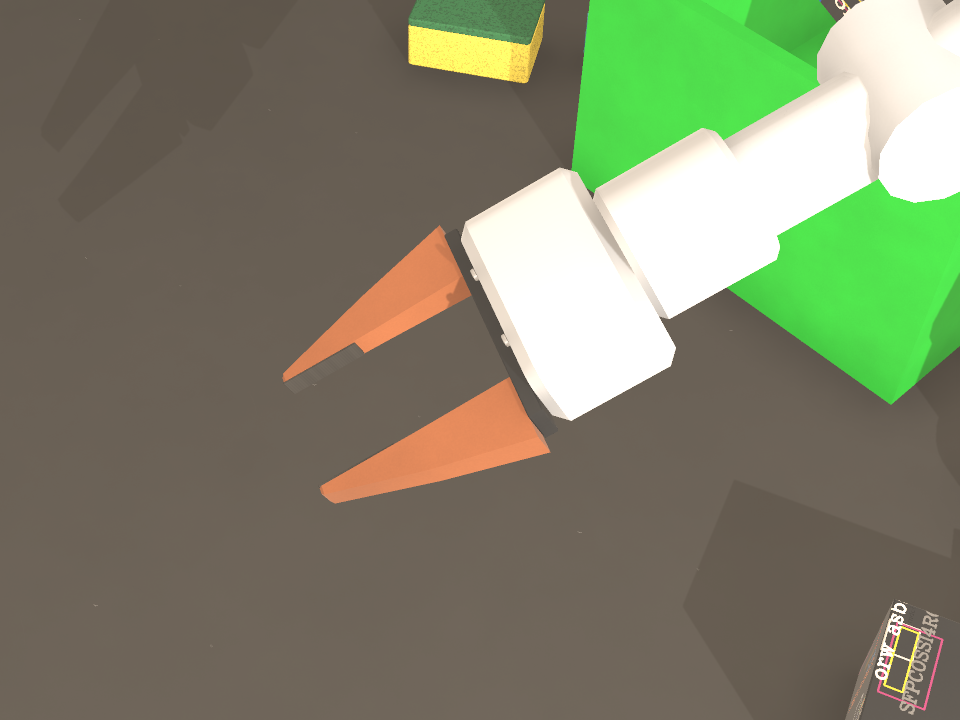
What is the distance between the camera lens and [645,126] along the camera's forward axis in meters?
0.85

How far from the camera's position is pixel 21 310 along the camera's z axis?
0.84m

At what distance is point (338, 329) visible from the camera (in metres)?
0.56

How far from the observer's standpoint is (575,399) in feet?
1.68

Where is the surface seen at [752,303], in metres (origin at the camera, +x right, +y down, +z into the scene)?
(0.166, -0.034, 0.857)

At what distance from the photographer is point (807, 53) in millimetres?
1024

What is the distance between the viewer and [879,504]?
2.503ft

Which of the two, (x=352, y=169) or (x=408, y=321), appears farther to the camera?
(x=352, y=169)

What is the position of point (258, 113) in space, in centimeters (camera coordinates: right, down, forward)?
(-15.2, -16.9, 96.3)

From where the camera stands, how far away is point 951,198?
0.70 m

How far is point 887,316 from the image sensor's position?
0.78 meters

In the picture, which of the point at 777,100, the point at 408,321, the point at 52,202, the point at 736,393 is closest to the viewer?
the point at 408,321

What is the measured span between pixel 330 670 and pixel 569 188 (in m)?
0.29

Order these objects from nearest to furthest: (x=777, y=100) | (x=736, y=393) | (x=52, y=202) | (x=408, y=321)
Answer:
(x=408, y=321) → (x=777, y=100) → (x=736, y=393) → (x=52, y=202)

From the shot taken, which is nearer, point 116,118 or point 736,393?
point 736,393

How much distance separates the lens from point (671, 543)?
74.2 cm

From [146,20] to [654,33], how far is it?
1.368 ft

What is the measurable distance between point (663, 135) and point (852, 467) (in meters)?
0.23

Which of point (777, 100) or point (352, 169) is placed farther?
point (352, 169)

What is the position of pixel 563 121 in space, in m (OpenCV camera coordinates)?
(0.058, -0.164, 0.968)

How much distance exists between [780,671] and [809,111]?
0.31 m

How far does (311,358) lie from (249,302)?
11.69 inches

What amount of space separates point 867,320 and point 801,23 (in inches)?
12.32
